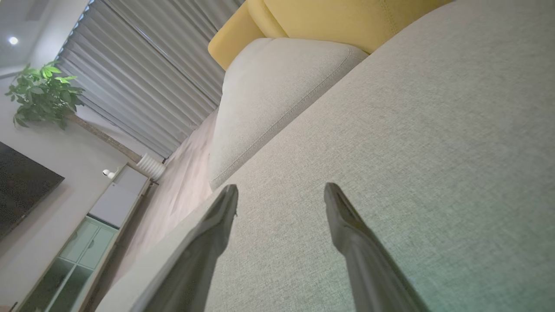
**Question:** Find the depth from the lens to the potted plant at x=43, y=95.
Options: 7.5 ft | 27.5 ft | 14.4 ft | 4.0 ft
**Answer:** 7.5 ft

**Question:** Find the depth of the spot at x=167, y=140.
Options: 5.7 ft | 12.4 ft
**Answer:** 12.4 ft

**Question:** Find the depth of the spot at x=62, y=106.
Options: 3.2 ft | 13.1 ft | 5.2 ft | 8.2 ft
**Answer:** 8.2 ft

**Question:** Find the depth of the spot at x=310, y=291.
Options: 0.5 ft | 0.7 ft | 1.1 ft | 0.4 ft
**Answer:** 0.5 ft

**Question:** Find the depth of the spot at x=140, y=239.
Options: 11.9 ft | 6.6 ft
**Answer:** 6.6 ft

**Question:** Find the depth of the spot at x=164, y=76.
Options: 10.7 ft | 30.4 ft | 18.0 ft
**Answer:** 10.7 ft

